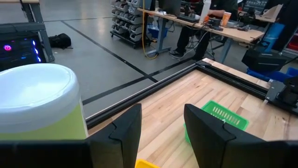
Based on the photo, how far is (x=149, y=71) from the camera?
2.435 m

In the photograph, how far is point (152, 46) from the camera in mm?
3318

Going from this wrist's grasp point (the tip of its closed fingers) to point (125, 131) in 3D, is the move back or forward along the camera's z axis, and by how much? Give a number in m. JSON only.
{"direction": "back", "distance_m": 0.043}

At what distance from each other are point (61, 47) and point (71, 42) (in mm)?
211

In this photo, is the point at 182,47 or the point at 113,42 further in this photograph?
the point at 113,42

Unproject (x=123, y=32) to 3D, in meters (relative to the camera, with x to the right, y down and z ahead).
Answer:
(-0.577, -1.165, 3.321)

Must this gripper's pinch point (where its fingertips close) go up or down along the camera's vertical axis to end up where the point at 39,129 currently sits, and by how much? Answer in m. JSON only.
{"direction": "down", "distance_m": 0.031}

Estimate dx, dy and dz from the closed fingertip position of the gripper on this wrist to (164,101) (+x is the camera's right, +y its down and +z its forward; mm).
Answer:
(39, 36, 406)

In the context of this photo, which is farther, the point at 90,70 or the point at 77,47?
the point at 77,47

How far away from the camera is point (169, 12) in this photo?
241.9 centimetres

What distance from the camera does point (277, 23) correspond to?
3066 mm

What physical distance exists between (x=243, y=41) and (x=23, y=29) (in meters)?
2.643

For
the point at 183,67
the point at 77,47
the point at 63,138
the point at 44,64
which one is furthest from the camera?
the point at 77,47

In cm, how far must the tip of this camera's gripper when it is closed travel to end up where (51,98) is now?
13.3

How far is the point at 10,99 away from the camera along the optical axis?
15.5cm

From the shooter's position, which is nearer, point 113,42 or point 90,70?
point 90,70

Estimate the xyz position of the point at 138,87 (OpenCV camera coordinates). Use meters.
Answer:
(-0.158, 0.035, 2.038)

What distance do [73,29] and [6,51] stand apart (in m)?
2.208

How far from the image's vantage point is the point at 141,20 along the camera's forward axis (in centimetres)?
292.5

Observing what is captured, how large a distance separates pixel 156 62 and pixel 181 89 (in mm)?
2200

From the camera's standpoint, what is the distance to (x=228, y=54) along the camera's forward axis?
10.413 feet

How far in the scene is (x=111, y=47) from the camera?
3.092 meters

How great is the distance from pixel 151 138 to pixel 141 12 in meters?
2.826

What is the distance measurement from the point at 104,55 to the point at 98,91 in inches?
42.55

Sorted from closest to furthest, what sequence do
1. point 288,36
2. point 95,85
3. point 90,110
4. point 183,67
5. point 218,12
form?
point 90,110
point 95,85
point 218,12
point 183,67
point 288,36

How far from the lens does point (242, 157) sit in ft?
0.163

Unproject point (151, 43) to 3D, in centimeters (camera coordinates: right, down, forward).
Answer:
(1.9, -94.5, 342.5)
